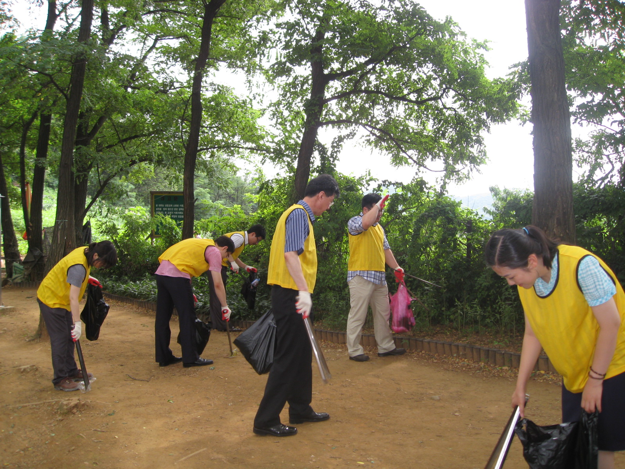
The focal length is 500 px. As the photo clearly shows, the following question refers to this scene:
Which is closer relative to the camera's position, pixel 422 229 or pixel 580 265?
pixel 580 265

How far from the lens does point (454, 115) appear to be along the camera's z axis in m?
9.76

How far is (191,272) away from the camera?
581cm

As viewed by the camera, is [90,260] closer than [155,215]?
Yes

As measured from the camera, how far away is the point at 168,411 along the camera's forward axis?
443 centimetres

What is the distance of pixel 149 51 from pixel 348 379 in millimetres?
12584

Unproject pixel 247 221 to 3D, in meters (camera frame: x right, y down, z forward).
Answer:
(-1.59, -0.31, 12.09)

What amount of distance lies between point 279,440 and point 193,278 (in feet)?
25.4

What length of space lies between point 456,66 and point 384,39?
1463 millimetres

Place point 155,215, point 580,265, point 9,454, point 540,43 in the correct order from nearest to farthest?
point 580,265
point 9,454
point 540,43
point 155,215

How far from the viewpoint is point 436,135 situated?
10.1 m

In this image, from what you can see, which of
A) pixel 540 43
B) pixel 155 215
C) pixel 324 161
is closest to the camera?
pixel 540 43

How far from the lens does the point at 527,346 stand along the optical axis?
8.43 ft

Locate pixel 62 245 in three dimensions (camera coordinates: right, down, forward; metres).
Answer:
(-3.82, 0.16, 7.62)

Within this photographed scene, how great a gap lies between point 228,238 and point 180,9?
10249 millimetres

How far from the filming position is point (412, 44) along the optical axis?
8.62m

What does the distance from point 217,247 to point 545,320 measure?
4361mm

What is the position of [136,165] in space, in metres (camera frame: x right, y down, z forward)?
(-6.18, -2.42, 17.45)

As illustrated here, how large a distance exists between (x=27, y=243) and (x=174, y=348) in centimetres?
2387

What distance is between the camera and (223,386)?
5156mm

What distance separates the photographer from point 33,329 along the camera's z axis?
8227 mm

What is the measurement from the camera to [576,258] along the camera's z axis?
2.18m

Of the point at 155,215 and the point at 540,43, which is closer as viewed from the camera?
the point at 540,43
